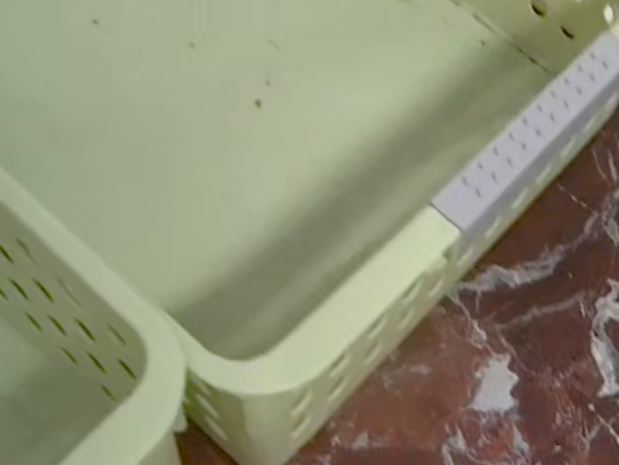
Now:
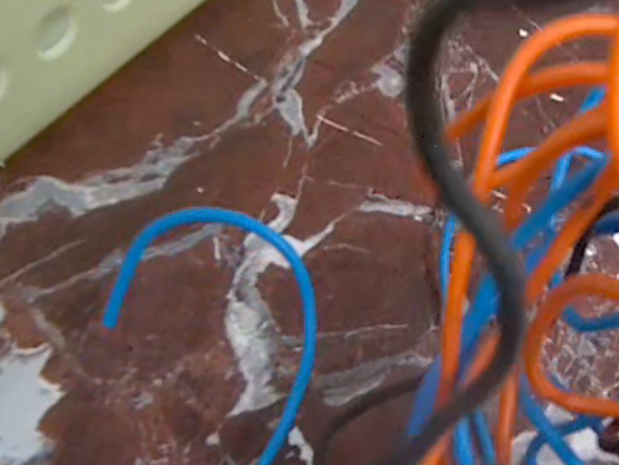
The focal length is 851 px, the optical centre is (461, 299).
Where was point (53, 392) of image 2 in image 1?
[514, 377]
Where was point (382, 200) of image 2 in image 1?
out of view
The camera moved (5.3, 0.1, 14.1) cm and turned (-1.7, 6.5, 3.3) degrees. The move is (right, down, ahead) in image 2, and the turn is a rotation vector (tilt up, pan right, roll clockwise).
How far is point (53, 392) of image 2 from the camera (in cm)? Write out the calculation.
Same point in image 1: (514, 377)
Lens distortion: small
Corrected for the turn = (514, 377) rotated by (1.7, -6.5, -3.3) degrees = (421, 351)
Parallax in x = 421 - 53 = 368 px
Pixels from centre = 421 - 461 = -40 px
Depth = (focal length * move right - pixels from centre * move ahead) / parallax = (851 * 5.3 - (-40) * 14.1) / 368 = (4510.3 - (-564)) / 368 = 5074.3 / 368 = 13.8 cm
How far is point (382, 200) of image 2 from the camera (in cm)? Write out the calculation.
Same point in image 1: out of view, so can't triangulate
Depth by eye: about 16.9 cm
